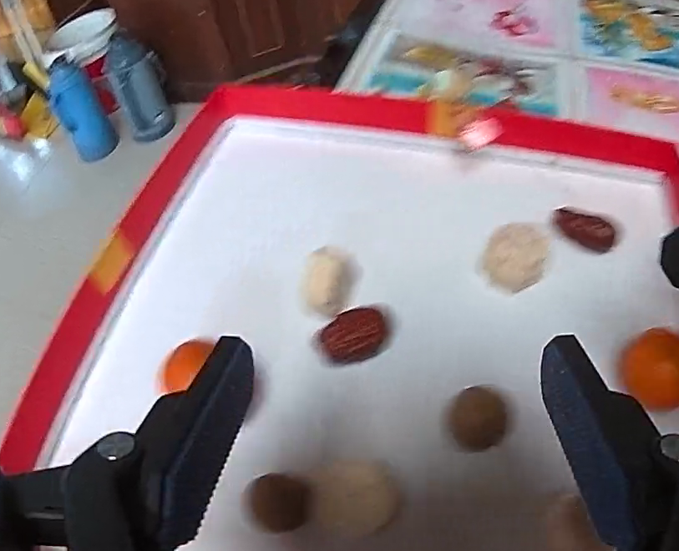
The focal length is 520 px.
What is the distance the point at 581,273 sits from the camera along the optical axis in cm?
20.8

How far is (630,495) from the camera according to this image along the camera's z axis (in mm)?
65

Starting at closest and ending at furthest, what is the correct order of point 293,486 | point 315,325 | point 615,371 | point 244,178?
1. point 293,486
2. point 615,371
3. point 315,325
4. point 244,178

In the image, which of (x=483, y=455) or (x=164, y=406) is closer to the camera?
(x=164, y=406)

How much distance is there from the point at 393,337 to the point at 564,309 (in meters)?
0.072

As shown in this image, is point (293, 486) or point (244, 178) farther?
point (244, 178)

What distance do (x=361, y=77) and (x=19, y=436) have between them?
0.928 feet

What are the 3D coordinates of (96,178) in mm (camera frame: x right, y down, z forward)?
(-787, -289, 1499)

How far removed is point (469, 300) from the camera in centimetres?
20.8

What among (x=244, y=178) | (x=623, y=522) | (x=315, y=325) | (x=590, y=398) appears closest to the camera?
(x=623, y=522)

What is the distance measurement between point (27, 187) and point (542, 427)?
1830 mm

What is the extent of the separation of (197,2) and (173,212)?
133.1cm

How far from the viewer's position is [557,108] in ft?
0.969

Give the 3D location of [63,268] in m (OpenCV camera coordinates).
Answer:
(-0.771, 0.000, 1.288)

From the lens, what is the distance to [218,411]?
0.098 m

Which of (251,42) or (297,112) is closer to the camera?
(297,112)

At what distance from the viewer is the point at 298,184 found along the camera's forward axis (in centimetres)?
26.1

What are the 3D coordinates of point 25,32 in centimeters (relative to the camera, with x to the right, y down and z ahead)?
(-124.2, -87.3, 154.4)

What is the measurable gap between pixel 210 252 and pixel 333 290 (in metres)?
0.075

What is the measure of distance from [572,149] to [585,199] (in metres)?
0.028

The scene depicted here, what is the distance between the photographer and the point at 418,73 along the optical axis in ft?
1.047

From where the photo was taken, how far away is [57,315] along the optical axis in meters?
1.194

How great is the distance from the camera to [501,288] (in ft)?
0.685
